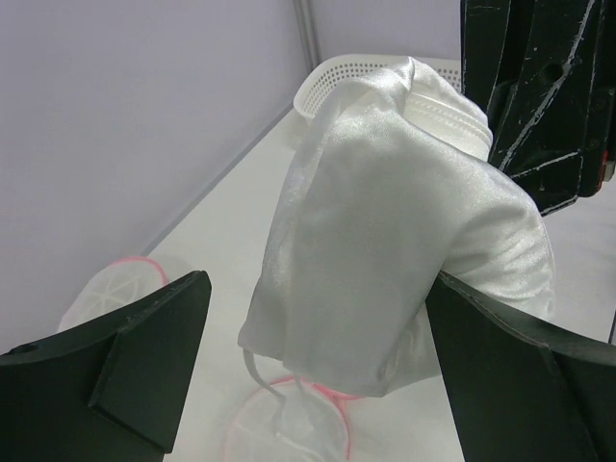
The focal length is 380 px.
Q: How far do the arm's fingertips sit from the white fabric at (392,196) in mm?
A: 48
